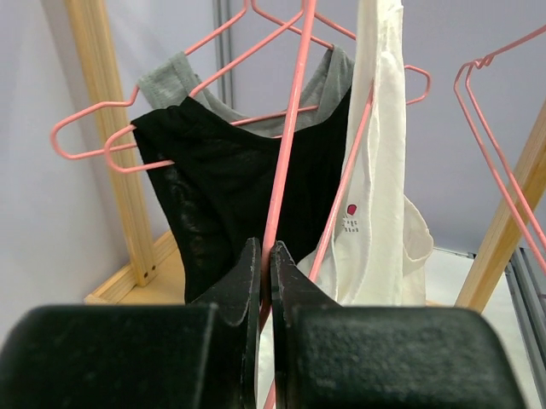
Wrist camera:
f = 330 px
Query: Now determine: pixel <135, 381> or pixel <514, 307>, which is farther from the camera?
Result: pixel <514, 307>
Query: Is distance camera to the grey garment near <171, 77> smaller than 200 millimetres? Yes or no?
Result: no
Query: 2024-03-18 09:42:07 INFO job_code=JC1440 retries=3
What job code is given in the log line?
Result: JC1440
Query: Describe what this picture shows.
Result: A black gripper is at a pink clothes hanger, with black, grey and white fabric items hanging behind it, in front of wooden posts and a pale wall.
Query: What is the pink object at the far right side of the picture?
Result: A clothes hanger
